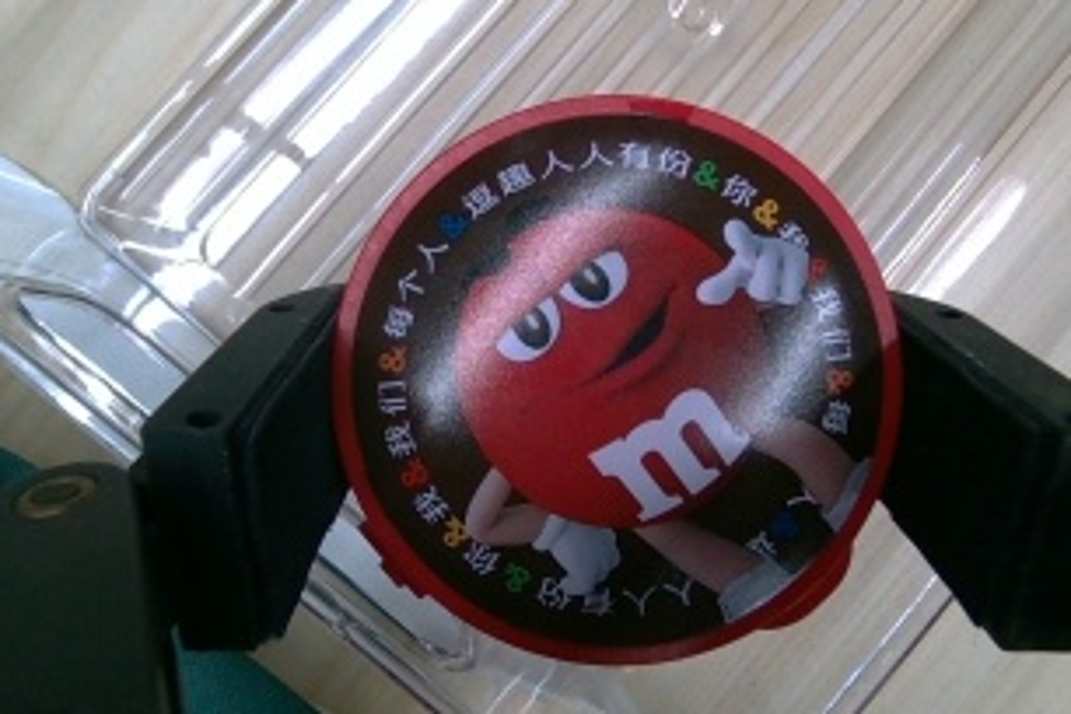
What's the distance from my viewpoint to the printed cartoon-candy lid seen at x=621, y=369?
=> ~2.9 in
Check whether the printed cartoon-candy lid seen at x=621, y=369 measures more than 5 in from side to side. Answer yes or no.
=> no
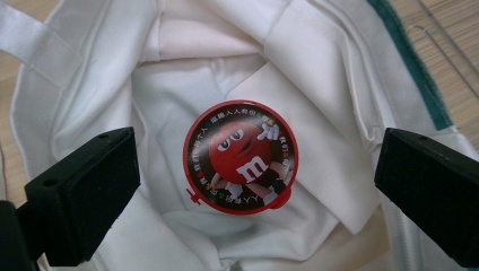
What's the distance from my viewpoint to the printed cartoon-candy lid seen at x=240, y=149?
=> ~5.3 in
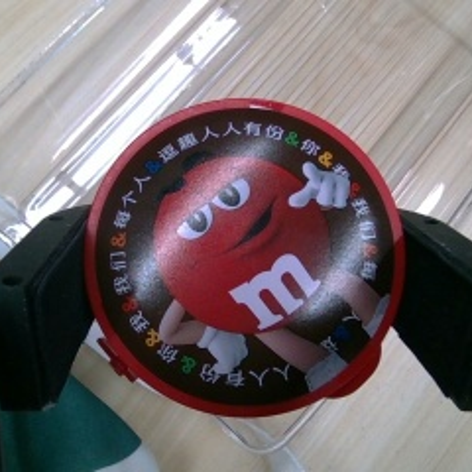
What's the distance from my viewpoint to the printed cartoon-candy lid seen at x=246, y=250?
=> ~2.9 in
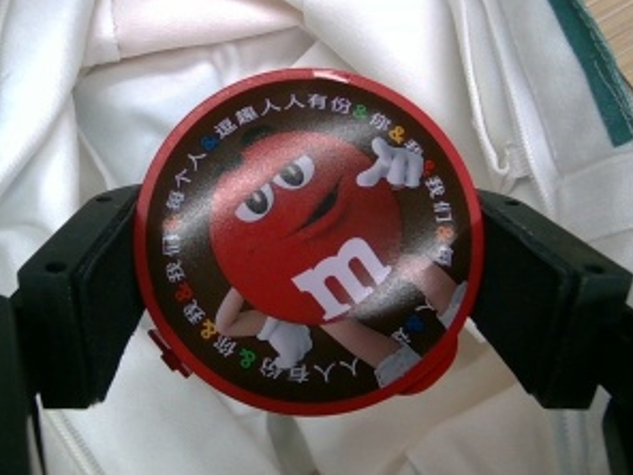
What's the distance from my viewpoint to the white tote bag seen at x=56, y=58?
=> ~7.4 in
